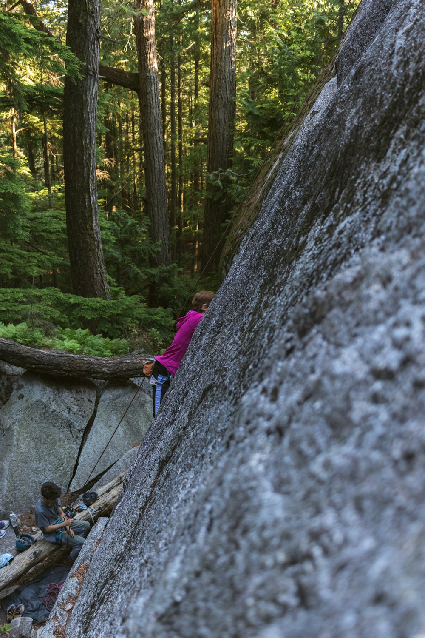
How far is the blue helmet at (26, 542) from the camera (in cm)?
534.4
